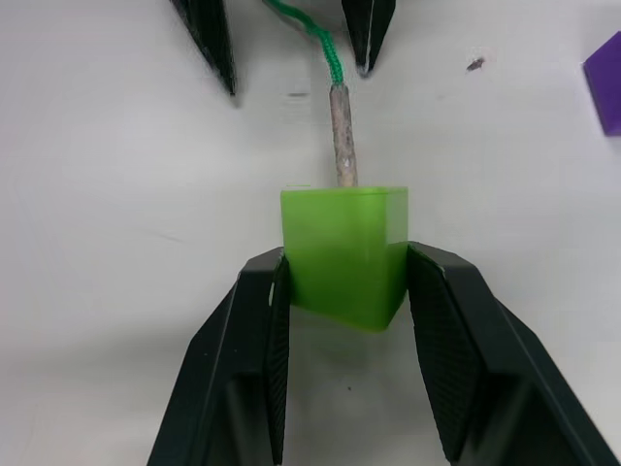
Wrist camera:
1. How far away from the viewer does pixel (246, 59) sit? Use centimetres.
12.1
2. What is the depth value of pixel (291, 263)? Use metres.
0.090
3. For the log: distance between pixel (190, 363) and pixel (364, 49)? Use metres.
0.098
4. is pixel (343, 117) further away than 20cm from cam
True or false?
False
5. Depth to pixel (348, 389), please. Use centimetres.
9.7
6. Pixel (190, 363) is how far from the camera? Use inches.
2.5
